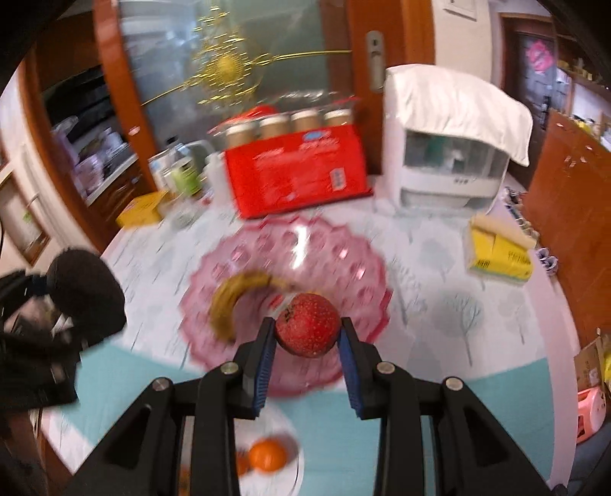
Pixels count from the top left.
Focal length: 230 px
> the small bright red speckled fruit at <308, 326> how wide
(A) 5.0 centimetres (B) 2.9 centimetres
(B) 2.9 centimetres
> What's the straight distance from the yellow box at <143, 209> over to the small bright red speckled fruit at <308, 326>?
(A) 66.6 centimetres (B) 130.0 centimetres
(A) 66.6 centimetres
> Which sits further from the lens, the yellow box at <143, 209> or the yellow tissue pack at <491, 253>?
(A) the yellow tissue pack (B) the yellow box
(B) the yellow box
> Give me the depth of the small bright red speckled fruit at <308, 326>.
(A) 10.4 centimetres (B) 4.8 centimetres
(A) 10.4 centimetres
